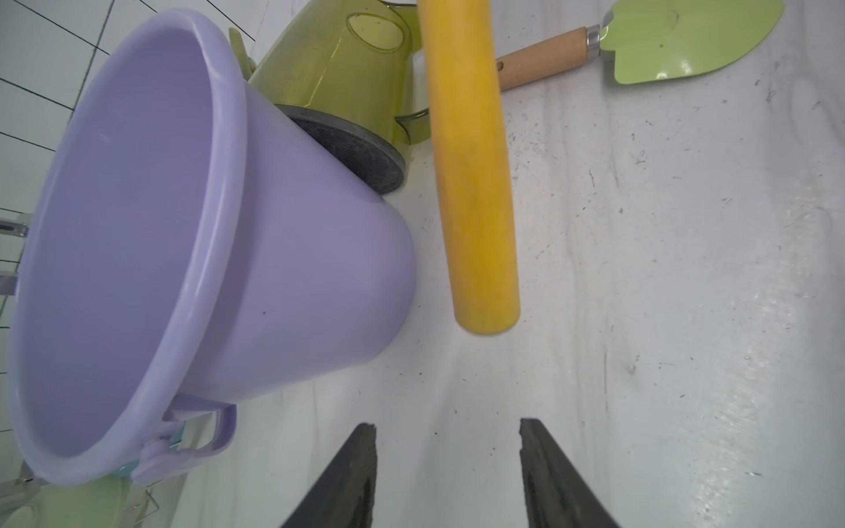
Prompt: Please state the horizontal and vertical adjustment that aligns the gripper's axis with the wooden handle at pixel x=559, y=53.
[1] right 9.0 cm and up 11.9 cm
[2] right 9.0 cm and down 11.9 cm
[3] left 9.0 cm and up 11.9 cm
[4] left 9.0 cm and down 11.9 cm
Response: 1

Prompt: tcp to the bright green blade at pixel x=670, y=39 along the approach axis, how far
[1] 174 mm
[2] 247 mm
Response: 1

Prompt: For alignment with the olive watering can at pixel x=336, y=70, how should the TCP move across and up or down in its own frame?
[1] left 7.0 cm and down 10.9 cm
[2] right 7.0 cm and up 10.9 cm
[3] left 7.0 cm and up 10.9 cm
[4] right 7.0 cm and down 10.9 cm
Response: 3

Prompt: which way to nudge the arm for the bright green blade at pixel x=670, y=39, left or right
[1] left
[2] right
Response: 2

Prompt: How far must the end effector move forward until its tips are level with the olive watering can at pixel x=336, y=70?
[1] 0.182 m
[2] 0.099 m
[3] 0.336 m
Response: 1

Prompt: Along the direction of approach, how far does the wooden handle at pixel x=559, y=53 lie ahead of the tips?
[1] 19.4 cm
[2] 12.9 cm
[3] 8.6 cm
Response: 1

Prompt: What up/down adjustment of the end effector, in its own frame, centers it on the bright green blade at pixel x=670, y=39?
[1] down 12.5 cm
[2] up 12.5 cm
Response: 2

